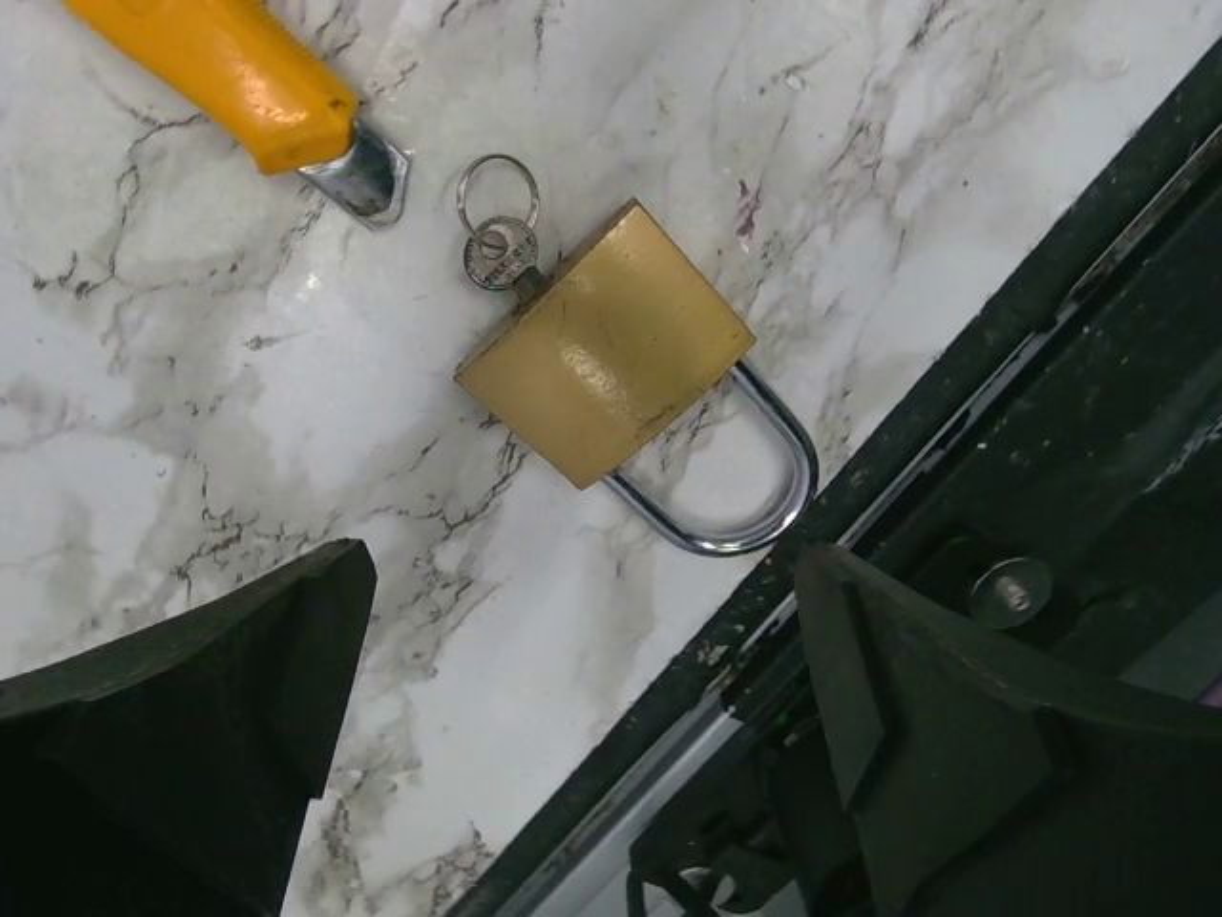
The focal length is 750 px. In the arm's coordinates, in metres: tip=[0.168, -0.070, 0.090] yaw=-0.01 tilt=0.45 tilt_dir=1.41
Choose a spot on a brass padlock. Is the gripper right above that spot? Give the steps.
Brass padlock: at (613, 342)
Where the gripper would land: (575, 437)
Gap right in the image ≈ 0.011 m
Gap up in the image ≈ 0.027 m
Image right, in the arm's axes = (cos(yaw), sin(yaw)) = (cos(-0.01), sin(-0.01)) = (1.000, -0.010)
Image up, in the arm's axes = (-sin(yaw), cos(yaw)) = (0.010, 1.000)
Move = gap right · image right + gap up · image up = 0.011 · (1.000, -0.010) + 0.027 · (0.010, 1.000) = (0.011, 0.027) m
Goal = tip + move = (0.168, -0.070) + (0.011, 0.027) = (0.179, -0.043) m
Distance to move = √(0.011² + 0.027²) = 0.029 m
Lined up (within 0.02 m)? 0.029 ≥ 0.02, so no
